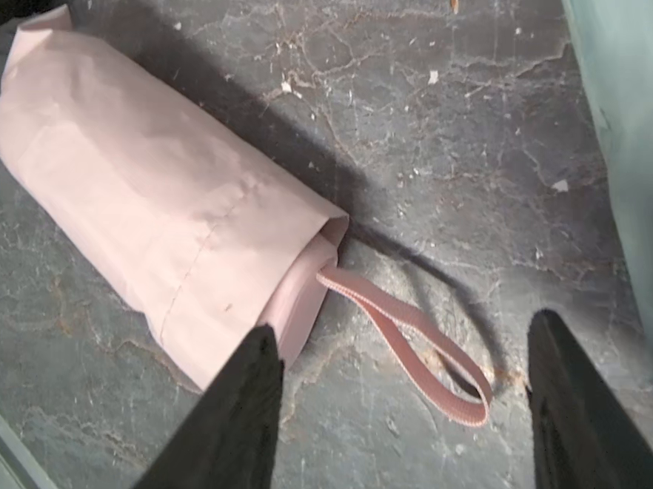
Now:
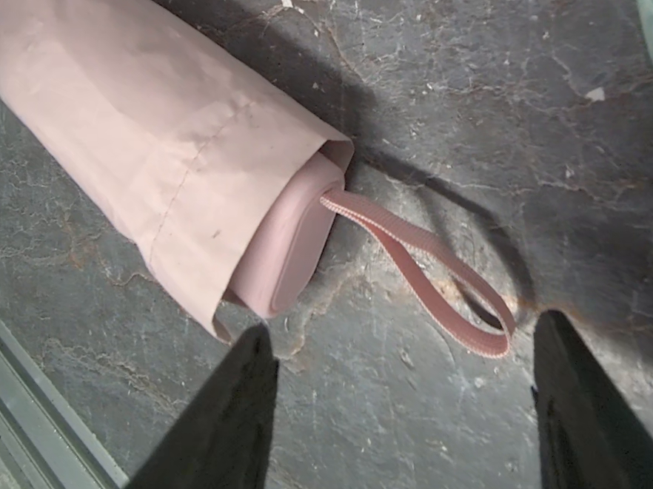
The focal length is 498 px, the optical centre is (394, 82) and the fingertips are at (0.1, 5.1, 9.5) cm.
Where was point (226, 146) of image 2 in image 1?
[237, 225]
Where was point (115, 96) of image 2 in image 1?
[131, 176]
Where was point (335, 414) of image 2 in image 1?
[322, 482]
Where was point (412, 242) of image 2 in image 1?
[398, 315]
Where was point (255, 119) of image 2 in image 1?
[263, 199]
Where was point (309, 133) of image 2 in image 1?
[313, 212]
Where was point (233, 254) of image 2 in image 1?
[239, 327]
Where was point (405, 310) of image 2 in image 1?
[392, 379]
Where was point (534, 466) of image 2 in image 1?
out of view
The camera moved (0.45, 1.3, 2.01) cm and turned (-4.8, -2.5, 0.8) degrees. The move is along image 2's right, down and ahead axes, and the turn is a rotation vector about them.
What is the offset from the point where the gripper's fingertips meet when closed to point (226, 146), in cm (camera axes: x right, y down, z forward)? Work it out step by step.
Match in image 1: (237, 225)
Lens distortion: small, but non-square pixels can throw off triangulation
Depth by eye ~ 14.8 cm
Right of the camera = (x - centre x) * depth / focal length = (226 - 394) * 14.8 / 498 = -5.0 cm
Down from the camera = (y - centre y) * depth / focal length = (146 - 82) * 14.8 / 498 = 1.9 cm
Offset = (right, down, depth) - fingertips = (-5.0, 1.9, 14.8) - (0.1, 5.1, 9.5) = (-5.1, -3.2, 5.3) cm
If I closed now, would that point be between the fingertips? no
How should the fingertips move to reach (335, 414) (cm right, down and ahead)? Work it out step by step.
Match in image 1: (322, 482)
Lens distortion: small
Without the rotation = (322, 482) rotated by (4.8, 2.5, -0.8) degrees = (353, 417)
Disparity in x = 353 - 335 = 18 px
Pixels from centre = 353 - 394 = -41 px
Depth = (focal length * move right - pixels from centre * move ahead) / disparity = (498 * 0.45 - (-41) * 2.01) / 18 = (224.1 - (-82.41)) / 18 = 306.51 / 18 = 17.0 cm
Right of the camera ~ -2.0 cm
Down from the camera ~ 10.6 cm
Offset = (right, down, depth) - fingertips = (-2.0, 10.6, 17.0) - (0.1, 5.1, 9.5) = (-2.1, 5.5, 7.5) cm
If I closed now, would that point be between the fingertips? no
